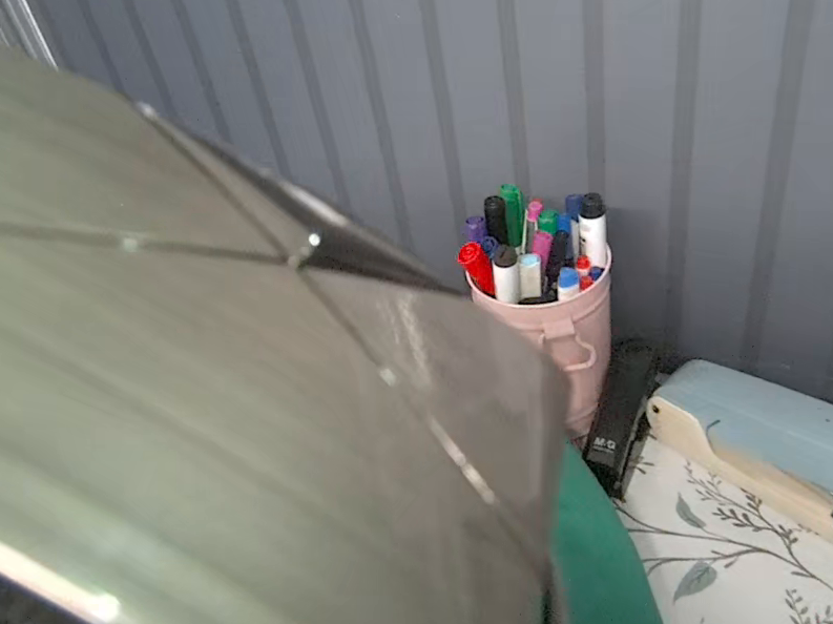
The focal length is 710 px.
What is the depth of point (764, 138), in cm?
41.9
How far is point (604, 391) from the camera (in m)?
0.47
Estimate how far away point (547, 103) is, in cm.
46.9
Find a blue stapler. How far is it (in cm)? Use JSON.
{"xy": [791, 449], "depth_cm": 40.4}
